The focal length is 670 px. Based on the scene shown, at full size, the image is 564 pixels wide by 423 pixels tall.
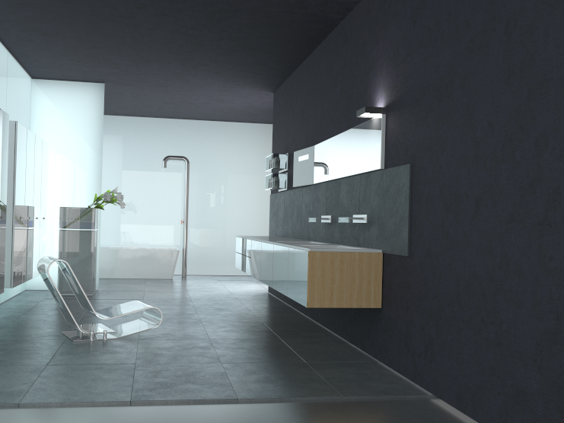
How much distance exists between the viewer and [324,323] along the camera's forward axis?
8.58m

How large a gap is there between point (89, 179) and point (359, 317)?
6.84 meters

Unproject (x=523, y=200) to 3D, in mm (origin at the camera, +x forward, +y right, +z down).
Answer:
(4068, 1451, -66)

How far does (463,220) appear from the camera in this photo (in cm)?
485

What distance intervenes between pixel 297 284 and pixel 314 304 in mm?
444

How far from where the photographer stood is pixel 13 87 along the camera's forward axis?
1052cm

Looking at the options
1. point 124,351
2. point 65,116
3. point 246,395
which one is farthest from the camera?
point 65,116

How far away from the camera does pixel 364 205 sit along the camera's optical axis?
706 cm

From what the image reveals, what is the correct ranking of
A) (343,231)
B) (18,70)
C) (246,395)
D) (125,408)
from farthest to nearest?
(18,70) > (343,231) > (246,395) > (125,408)

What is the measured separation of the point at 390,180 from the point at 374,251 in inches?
27.4

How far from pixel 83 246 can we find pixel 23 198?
2102mm

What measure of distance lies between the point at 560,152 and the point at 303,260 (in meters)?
3.21

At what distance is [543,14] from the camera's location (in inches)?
155

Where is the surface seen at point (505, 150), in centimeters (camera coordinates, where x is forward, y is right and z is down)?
(429, 142, -39)

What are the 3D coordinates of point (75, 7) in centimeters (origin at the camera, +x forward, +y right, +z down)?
(795, -242, -240)

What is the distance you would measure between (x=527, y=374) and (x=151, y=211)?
13060 millimetres

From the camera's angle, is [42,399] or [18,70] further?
[18,70]

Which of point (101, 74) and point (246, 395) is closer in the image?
point (246, 395)

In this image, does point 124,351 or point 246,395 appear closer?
point 246,395

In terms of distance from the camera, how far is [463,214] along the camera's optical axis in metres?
4.85

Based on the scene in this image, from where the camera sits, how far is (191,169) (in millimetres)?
16353

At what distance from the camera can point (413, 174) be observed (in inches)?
228

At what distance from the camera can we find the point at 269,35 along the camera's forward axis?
892 centimetres
